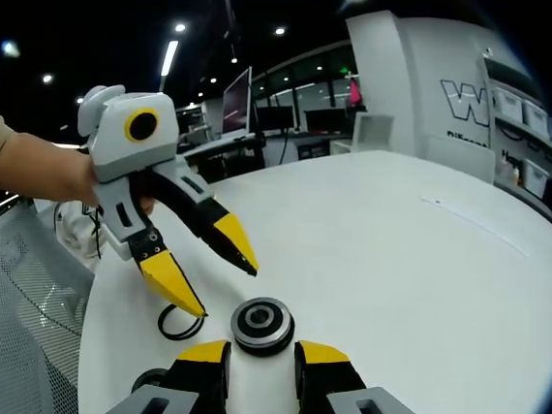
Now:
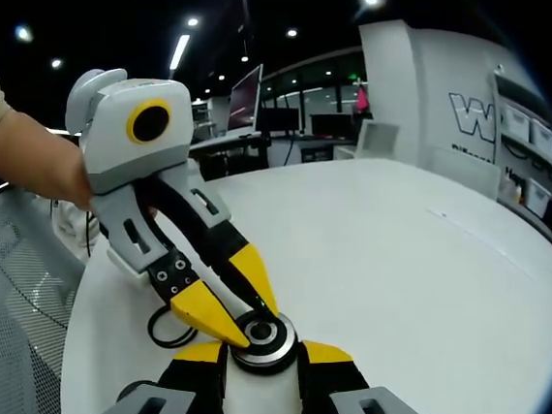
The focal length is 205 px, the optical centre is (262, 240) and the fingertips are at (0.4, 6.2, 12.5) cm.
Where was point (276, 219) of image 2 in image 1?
[273, 216]
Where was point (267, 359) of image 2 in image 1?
[264, 340]
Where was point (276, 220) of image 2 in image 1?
[273, 217]
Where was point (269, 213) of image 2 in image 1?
[266, 211]
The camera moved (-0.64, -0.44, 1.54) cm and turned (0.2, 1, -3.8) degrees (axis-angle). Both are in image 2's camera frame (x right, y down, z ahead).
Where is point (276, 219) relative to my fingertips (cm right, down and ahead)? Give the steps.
Match in image 1: (273, 216)
Lens distortion: small
Without the rotation = (273, 216) rotated by (-0.2, -1, 3.8) degrees = (271, 217)
Disparity in x = 271 - 276 = -5 px, too small to triangulate
Estimated depth ~ 29.5 cm
Right of the camera = (x - centre x) * depth / focal length = (276 - 262) * 29.5 / 205 = 2.0 cm
Down from the camera = (y - centre y) * depth / focal length = (219 - 240) * 29.5 / 205 = -3.0 cm
Offset = (right, down, depth) - fingertips = (2.0, -3.0, 29.5) - (0.4, 6.2, 12.5) = (1.6, -9.2, 17.0) cm
Is that point where the fingertips would close? no
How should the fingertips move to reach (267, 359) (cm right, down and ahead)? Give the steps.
Match in image 1: (264, 340)
Lens distortion: too large to triangulate
Estimated depth ~ 10.2 cm
Right of the camera ~ 0.2 cm
Down from the camera ~ 6.7 cm
Offset = (right, down, depth) - fingertips = (0.2, 6.7, 10.2) - (0.4, 6.2, 12.5) = (-0.2, 0.5, -2.3) cm
Is that point where the fingertips would close? yes
